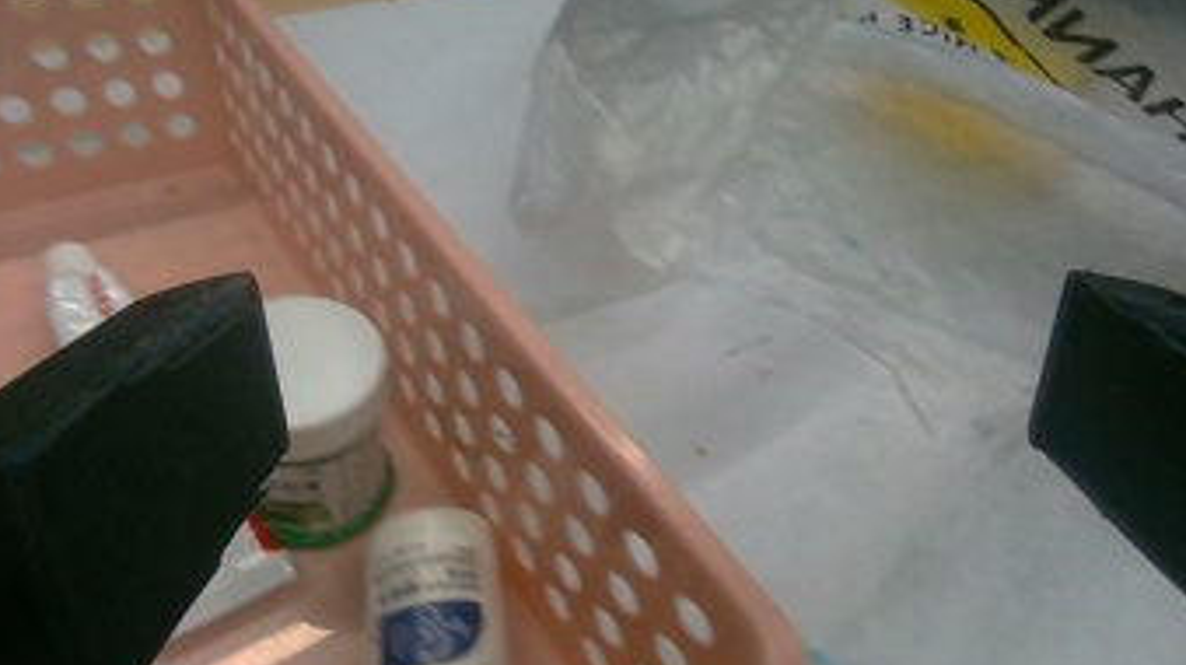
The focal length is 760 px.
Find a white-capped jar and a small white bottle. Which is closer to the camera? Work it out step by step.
White-capped jar: at (327, 495), depth ≈ 18.3 cm
Small white bottle: at (435, 607), depth ≈ 16.2 cm
Compare the depths: 16.2 < 18.3
Closer to the camera: small white bottle
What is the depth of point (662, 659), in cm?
14.6
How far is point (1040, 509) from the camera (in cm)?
25.0
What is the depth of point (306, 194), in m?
0.228
